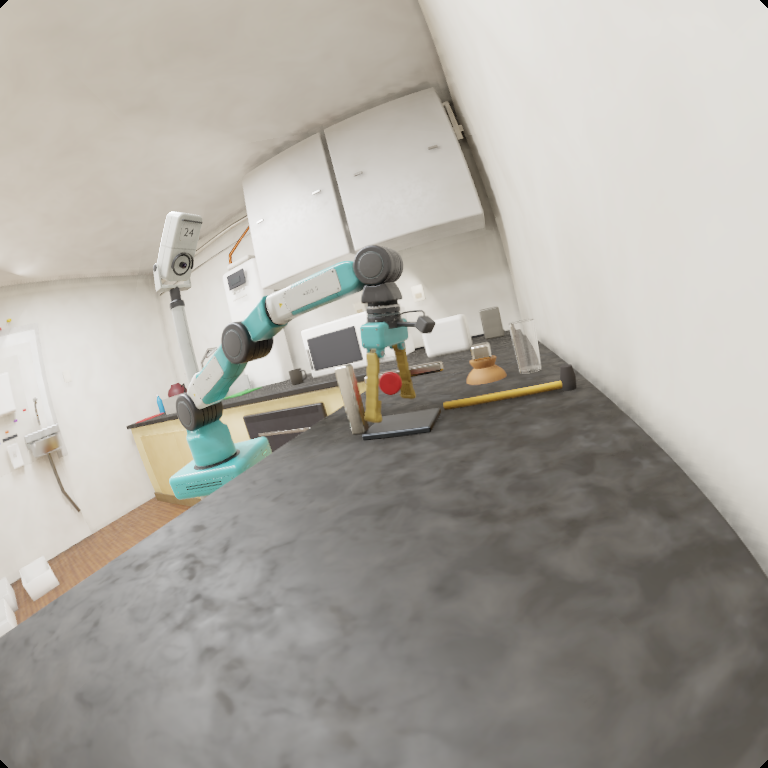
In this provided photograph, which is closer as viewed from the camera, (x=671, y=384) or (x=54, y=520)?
(x=671, y=384)

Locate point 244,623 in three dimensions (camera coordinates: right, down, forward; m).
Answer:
(-0.109, 0.187, 0.188)

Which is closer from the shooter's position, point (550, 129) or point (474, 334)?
point (550, 129)

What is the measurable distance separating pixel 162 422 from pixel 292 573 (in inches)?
116.62

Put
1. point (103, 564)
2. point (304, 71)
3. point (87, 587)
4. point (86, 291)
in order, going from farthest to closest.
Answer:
1. point (86, 291)
2. point (103, 564)
3. point (304, 71)
4. point (87, 587)

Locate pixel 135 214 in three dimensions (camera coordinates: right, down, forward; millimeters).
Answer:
(-2140, -1460, 1937)

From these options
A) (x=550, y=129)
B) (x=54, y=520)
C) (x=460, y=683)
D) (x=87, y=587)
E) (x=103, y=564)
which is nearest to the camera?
(x=460, y=683)

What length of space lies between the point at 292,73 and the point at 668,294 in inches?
81.46

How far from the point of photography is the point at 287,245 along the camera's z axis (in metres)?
2.038

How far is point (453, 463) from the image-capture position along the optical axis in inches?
15.78

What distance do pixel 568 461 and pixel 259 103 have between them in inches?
90.22

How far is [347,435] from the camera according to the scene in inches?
25.39

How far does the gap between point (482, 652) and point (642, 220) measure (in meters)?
0.409

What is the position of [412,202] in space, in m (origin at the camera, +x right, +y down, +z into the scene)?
(0.169, -1.077, 1.712)

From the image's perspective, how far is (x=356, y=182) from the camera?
1782 millimetres

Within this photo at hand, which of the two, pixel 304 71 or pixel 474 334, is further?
pixel 474 334

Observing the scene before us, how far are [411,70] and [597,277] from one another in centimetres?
199.3

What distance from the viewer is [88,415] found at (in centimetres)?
240.9

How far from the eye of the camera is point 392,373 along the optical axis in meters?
0.600

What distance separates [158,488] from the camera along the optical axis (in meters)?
2.828

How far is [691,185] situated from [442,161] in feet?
6.122

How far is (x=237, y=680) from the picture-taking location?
131mm

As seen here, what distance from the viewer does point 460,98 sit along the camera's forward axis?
4.172ft
